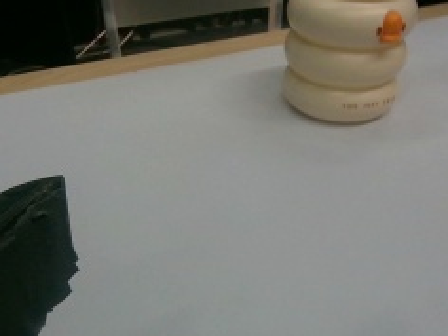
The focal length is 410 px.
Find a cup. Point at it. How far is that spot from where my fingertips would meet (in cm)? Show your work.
Where the fingertips would meet: at (270, 206), depth ≈ 11.4 cm
Cup: at (352, 14), depth ≈ 29.8 cm
Forward = object depth - fingertip depth = 29.8 - 11.4 = 18.4 cm
Right of the fingertips ≈ 7.5 cm
Down from the fingertips ≈ -12.7 cm
Straight-line distance = √(forward² + right² + down²) = √(18.4² + 7.5² + (-12.7)²) = 23.6 cm
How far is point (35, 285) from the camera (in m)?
0.07
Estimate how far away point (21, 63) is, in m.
1.75
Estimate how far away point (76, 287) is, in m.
0.22
